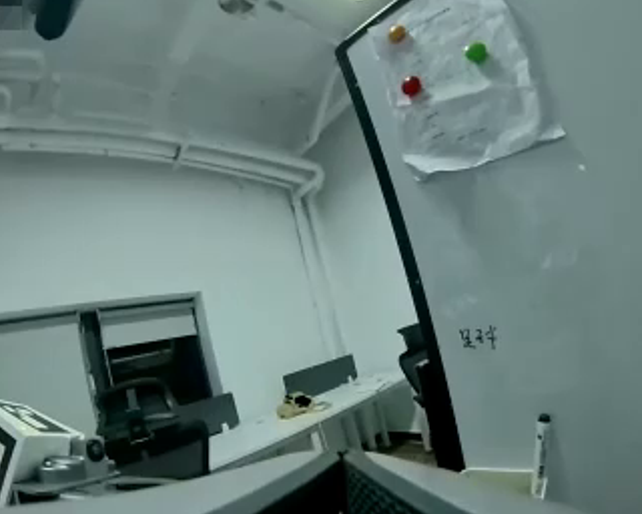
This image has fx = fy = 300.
Measured from the camera, the spot at (311,157) is 3.4 m away.
Straight-line distance, the spot at (187,113) to the spot at (297,344): 2.4 m.
With the spot at (434,336) set to zero depth, the spot at (354,398) sits at 1.6 m.
The distance from the camera to the spot at (526,322) is 0.3 m.
The depth of the spot at (297,344) is 2.7 m.
